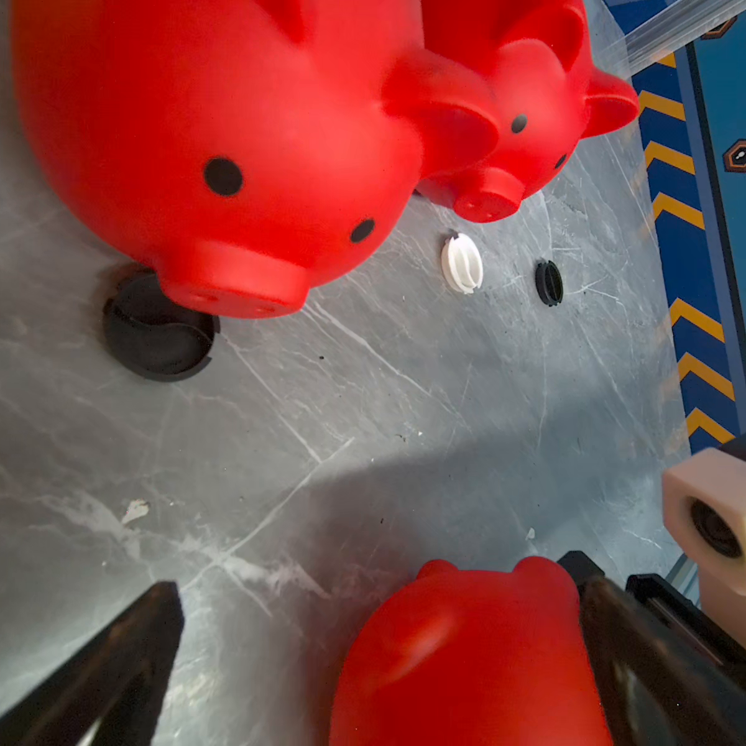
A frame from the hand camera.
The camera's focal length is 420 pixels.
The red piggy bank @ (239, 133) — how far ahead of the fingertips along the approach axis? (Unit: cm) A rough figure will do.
3 cm.
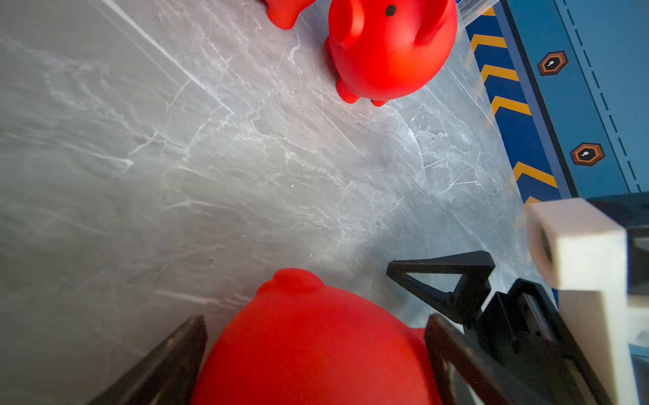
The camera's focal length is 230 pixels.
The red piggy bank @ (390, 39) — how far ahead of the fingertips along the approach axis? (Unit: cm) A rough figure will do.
14 cm.
